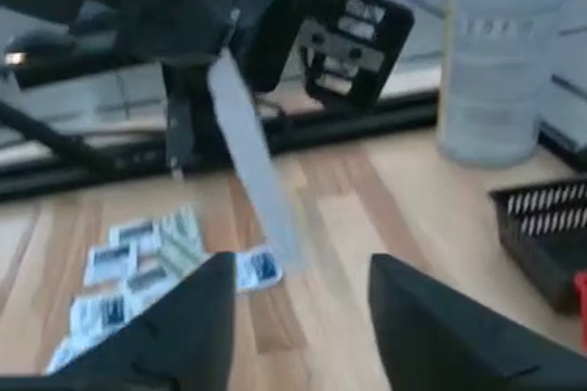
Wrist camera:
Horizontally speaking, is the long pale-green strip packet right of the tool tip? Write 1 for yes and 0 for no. 0
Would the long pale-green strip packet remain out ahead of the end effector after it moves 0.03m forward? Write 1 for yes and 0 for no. 1
